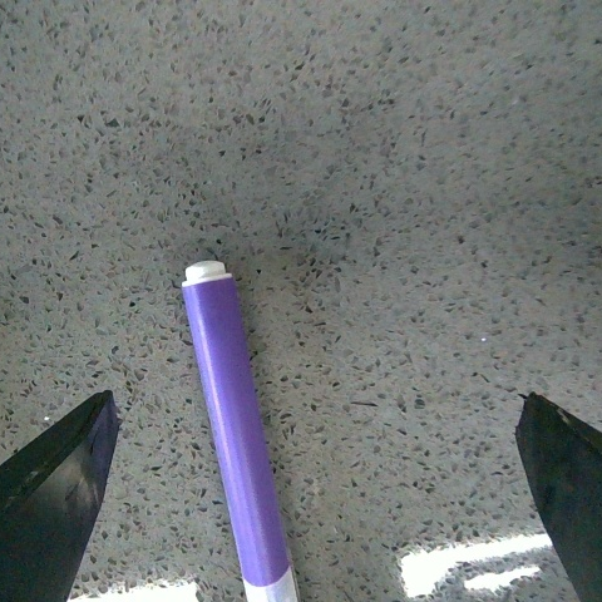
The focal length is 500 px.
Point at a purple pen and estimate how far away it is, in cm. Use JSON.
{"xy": [208, 287], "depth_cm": 14.4}
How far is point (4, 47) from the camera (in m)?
0.155
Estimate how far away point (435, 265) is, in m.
0.153
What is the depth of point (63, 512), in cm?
7.9
